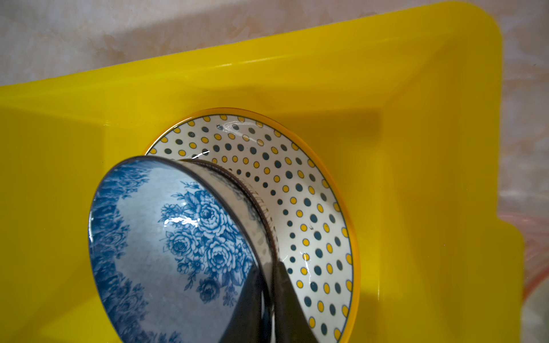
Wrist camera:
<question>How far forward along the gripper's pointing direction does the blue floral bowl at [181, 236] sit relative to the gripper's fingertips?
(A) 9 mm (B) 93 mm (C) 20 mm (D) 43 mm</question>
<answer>D</answer>
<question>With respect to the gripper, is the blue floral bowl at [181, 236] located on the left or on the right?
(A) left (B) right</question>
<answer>A</answer>
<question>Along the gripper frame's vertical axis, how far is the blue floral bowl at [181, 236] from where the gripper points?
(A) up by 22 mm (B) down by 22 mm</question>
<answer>B</answer>
